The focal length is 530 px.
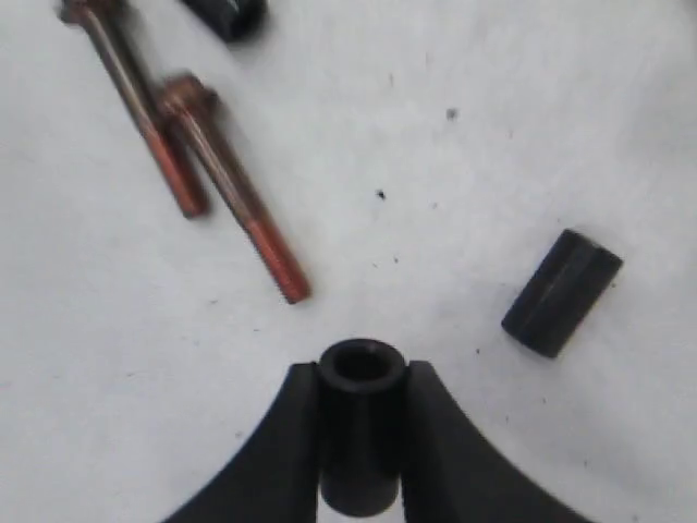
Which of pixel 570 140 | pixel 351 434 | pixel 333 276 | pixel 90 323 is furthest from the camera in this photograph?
pixel 90 323

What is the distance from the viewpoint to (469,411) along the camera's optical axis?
0.182 metres

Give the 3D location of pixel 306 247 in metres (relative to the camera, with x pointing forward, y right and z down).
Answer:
(0.185, -0.016, 0.003)

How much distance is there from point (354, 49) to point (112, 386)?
0.508 ft

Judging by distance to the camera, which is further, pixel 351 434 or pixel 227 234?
pixel 227 234

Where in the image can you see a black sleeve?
[362, 459]

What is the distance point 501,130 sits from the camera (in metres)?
0.167

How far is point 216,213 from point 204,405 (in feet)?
0.240

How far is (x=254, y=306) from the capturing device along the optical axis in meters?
0.192

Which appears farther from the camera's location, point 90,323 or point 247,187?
point 90,323

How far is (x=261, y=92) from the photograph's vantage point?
18.0 centimetres

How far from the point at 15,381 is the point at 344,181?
15.8 cm

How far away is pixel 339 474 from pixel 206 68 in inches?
5.39

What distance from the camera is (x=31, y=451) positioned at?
8.63 inches

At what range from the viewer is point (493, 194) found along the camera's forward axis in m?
0.171

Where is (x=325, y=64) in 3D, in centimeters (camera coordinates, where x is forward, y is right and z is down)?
(17.4, -0.9, -5.7)

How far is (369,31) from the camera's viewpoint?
0.557ft

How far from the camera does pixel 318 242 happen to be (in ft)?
0.605
